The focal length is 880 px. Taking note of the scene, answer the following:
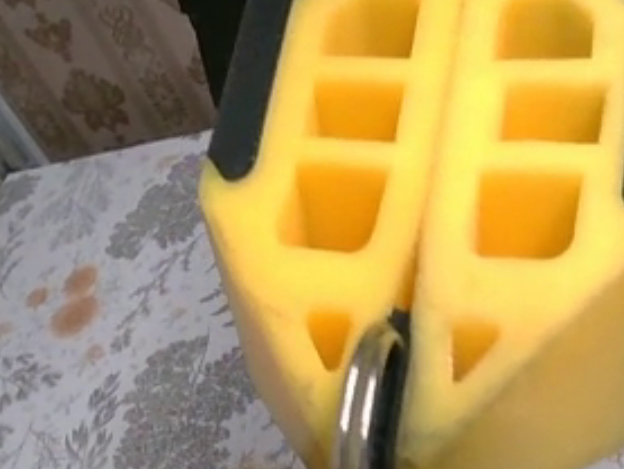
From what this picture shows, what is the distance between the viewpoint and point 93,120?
0.905m

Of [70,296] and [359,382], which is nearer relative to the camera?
[359,382]

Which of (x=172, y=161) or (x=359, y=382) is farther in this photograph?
(x=172, y=161)

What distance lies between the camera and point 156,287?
65.9cm

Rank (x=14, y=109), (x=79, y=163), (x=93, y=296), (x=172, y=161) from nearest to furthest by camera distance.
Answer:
(x=93, y=296) < (x=172, y=161) < (x=79, y=163) < (x=14, y=109)

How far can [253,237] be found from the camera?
9.1 centimetres

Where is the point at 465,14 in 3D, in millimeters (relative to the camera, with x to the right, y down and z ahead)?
(17, -24, 100)

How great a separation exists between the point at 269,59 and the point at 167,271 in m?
0.575

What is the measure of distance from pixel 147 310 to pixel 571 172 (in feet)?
1.893

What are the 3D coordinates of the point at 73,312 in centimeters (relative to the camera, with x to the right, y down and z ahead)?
(-17.9, 6.0, 67.4)

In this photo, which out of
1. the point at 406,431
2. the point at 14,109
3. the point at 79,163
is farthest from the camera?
the point at 14,109

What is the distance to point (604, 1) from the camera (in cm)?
9.6

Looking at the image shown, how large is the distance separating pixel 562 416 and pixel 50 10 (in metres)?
0.810

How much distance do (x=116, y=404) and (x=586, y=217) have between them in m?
0.531

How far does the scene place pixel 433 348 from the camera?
0.080 m

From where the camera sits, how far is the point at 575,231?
8.3 cm

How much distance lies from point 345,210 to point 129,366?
0.531 metres

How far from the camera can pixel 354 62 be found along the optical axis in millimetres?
100

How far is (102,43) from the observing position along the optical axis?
0.837m

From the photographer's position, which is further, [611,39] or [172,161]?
[172,161]

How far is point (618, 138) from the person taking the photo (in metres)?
0.087

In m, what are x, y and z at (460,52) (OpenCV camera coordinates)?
(0.016, -0.019, 0.097)
